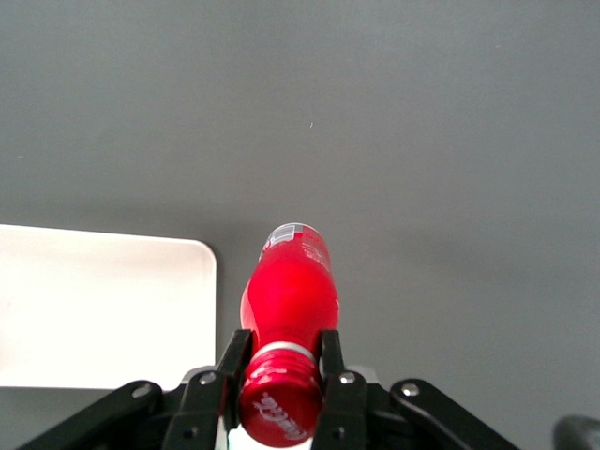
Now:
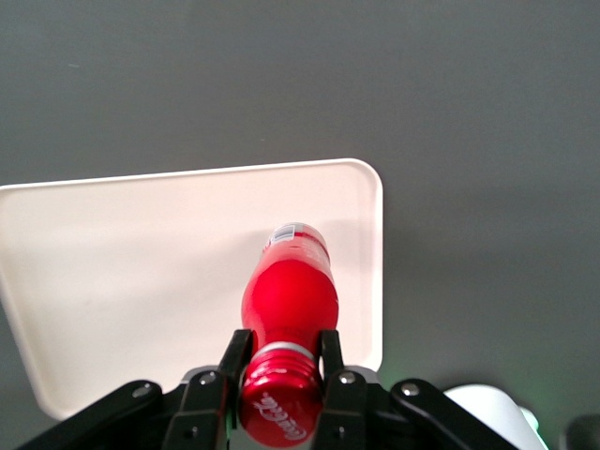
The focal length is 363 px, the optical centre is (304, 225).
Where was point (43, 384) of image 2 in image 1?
out of view
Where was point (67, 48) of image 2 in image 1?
[16, 147]
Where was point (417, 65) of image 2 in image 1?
[246, 192]
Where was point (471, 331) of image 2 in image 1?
hidden
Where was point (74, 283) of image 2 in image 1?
out of view
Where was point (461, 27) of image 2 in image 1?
[276, 174]
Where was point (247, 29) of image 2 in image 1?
[134, 154]
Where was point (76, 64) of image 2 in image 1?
[20, 157]
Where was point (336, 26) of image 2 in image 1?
[192, 161]
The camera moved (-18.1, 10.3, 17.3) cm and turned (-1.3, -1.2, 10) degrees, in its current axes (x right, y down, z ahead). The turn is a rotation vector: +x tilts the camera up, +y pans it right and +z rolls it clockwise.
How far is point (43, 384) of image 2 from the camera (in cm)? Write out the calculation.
Match in image 1: out of view, so can't triangulate
Depth ≈ 40.8 cm
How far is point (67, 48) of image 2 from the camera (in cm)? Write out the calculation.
Match in image 1: (16, 147)
Lens distortion: small
Without the rotation = (16, 147) rotated by (1.3, 1.2, -10) degrees = (17, 190)
Shift in y = 190 − 48 = 142 px
Pixels from centre = 190 − 225 = -35 px
Depth = (focal length × move down − pixels from centre × move ahead) / shift = (363 × 10.3 − (-35) × 17.3) / 142 = (3738.9 − (-605.5)) / 142 = 4344.4 / 142 = 30.6 cm
